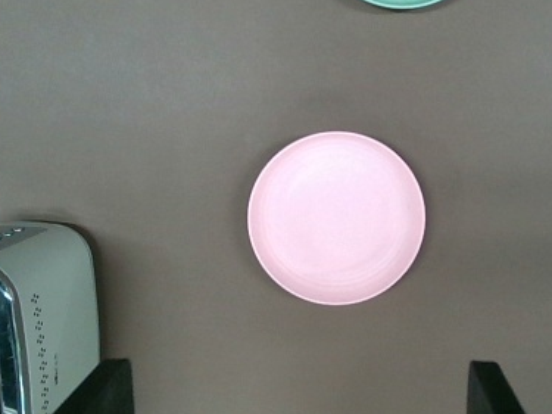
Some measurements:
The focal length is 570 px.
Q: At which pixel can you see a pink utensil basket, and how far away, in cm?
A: No pink utensil basket in this image.
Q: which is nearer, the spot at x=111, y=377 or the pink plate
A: The spot at x=111, y=377.
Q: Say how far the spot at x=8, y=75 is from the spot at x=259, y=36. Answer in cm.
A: Approximately 28.9 centimetres.
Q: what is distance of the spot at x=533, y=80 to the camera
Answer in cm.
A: Approximately 61.7 centimetres.
